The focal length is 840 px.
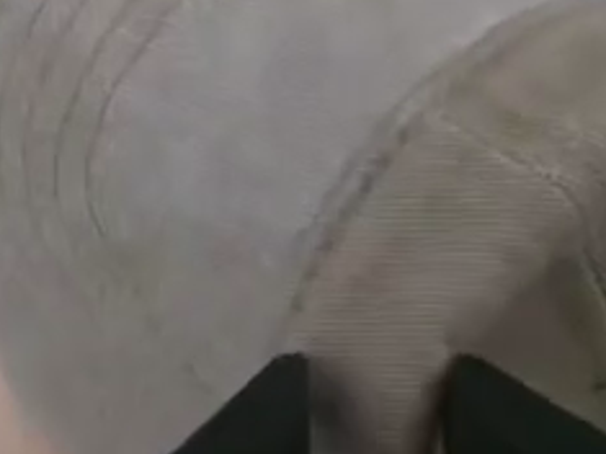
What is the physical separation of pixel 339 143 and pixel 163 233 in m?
0.027

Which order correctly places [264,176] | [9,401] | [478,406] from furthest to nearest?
[9,401], [264,176], [478,406]

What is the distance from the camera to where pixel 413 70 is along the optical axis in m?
0.111

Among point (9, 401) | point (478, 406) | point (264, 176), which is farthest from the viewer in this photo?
point (9, 401)

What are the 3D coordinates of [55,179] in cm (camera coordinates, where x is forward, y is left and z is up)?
(12.2, 3.6, 0.7)

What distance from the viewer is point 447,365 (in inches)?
4.11

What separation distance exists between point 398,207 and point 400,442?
2.9 centimetres

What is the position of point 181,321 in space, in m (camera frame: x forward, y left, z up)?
(0.115, 0.017, -0.013)

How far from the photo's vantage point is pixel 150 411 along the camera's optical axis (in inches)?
4.78

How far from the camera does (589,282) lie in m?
0.108

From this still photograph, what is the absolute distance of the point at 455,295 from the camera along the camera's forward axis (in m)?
0.101

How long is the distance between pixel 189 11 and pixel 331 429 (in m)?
0.060

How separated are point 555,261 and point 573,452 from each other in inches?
1.40

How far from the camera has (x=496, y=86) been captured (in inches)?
4.31

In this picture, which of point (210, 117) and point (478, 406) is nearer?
point (478, 406)

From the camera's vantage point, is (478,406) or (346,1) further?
(346,1)

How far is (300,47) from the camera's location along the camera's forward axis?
11.3 cm

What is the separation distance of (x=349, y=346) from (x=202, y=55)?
0.045m

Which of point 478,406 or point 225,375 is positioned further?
point 225,375

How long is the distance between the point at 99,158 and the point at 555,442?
0.073 metres

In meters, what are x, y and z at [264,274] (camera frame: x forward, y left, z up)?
(0.108, 0.005, -0.006)

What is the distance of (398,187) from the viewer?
4.15 inches

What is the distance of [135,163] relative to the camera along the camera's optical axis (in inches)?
4.56
